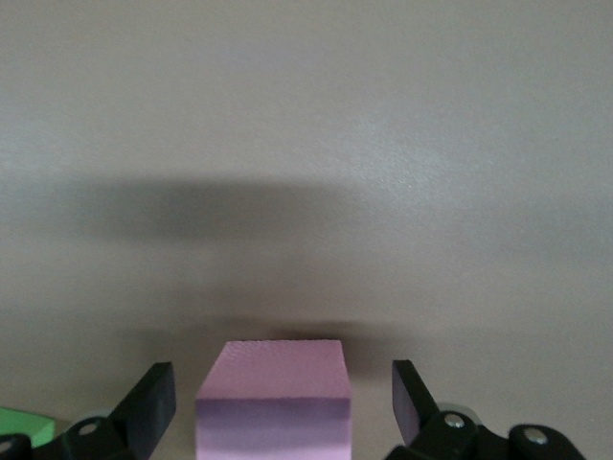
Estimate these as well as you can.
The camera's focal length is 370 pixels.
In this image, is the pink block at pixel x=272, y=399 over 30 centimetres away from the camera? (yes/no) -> No
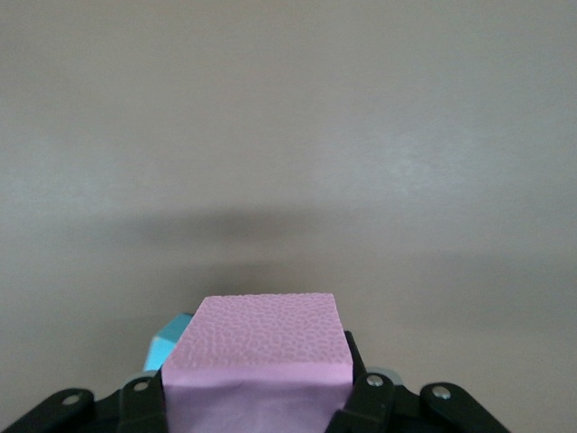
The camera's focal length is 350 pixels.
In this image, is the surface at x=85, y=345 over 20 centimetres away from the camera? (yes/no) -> Yes
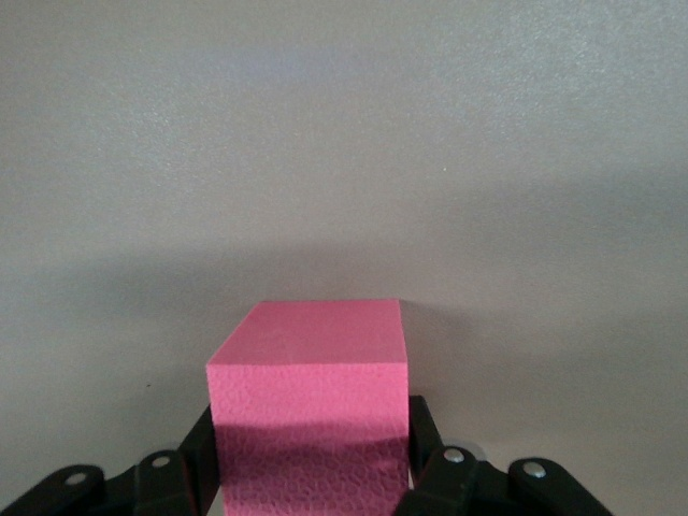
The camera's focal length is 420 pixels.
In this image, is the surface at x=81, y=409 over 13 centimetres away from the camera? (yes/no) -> Yes
